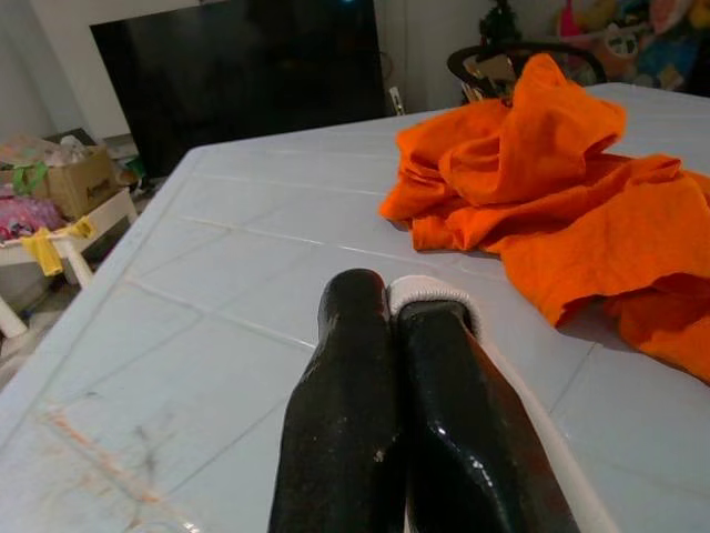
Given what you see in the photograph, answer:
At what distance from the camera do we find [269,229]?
39.6 cm

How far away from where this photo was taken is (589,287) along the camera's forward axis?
213 millimetres

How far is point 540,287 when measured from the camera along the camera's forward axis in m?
0.24

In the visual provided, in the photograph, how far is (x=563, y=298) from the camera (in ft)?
0.73

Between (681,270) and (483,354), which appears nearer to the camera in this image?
(483,354)

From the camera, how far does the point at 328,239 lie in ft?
1.20

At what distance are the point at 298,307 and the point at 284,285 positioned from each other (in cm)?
3.0

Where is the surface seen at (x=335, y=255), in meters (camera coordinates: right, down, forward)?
(-0.019, -0.006, 0.339)

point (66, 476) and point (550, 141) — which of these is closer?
point (66, 476)

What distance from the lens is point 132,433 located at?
0.21m

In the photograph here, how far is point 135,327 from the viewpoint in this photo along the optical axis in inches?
11.45

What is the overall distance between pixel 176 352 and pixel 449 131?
0.23m

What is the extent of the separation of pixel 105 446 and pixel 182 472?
0.149ft

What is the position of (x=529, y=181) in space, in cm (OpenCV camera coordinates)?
(10.2, -5.0, 27.3)

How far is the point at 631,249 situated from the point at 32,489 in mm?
287

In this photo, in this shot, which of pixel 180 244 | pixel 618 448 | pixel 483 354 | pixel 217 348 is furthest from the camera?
pixel 180 244

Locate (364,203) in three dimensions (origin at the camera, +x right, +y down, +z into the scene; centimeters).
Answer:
(0.4, -5.6, 41.9)

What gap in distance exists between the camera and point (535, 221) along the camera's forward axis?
284mm

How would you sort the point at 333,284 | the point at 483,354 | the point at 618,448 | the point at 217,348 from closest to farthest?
the point at 483,354
the point at 333,284
the point at 618,448
the point at 217,348

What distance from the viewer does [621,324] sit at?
226 mm

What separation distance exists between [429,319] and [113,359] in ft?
0.82

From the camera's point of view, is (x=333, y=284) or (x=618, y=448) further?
(x=618, y=448)
